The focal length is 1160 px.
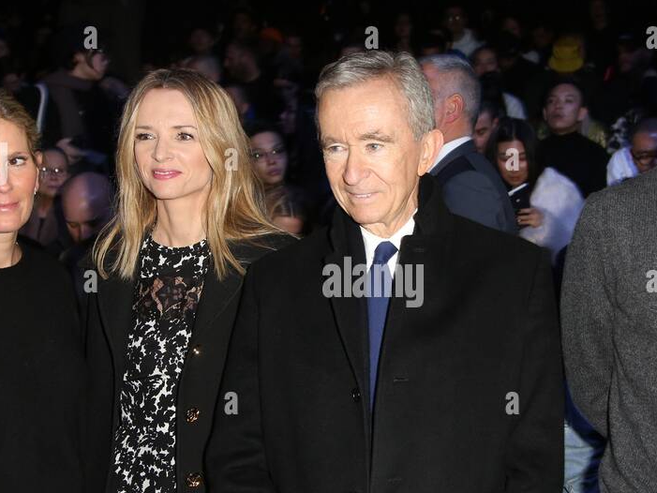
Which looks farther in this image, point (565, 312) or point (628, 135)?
point (628, 135)

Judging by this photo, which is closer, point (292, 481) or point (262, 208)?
point (292, 481)

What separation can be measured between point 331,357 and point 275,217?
2.40 m

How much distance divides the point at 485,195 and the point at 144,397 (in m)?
1.82

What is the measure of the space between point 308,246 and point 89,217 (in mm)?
3046

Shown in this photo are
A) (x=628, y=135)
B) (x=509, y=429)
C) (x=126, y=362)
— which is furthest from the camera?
(x=628, y=135)

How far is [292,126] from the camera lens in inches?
325

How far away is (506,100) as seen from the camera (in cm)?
796

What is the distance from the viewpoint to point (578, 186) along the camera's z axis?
6.44 m

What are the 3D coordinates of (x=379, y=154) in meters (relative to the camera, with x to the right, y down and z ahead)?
(0.10, -0.18, 2.31)

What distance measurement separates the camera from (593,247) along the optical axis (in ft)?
7.86

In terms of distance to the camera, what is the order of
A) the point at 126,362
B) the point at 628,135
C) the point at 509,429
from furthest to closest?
the point at 628,135 → the point at 126,362 → the point at 509,429

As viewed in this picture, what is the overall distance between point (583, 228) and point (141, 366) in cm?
108

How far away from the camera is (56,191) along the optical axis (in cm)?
578

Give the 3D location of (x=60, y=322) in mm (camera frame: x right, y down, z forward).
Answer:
(-632, 181, 2751)

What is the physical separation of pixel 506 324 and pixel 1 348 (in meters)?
1.13

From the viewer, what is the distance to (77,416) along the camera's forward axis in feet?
8.90

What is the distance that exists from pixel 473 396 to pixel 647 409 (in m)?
0.35

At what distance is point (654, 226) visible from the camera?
2.32 m

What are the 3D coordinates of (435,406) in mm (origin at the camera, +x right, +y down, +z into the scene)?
(212, 317, 2280)

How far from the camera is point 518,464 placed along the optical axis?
2.29 meters

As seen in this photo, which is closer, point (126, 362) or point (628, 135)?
point (126, 362)

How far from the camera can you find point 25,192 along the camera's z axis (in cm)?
271
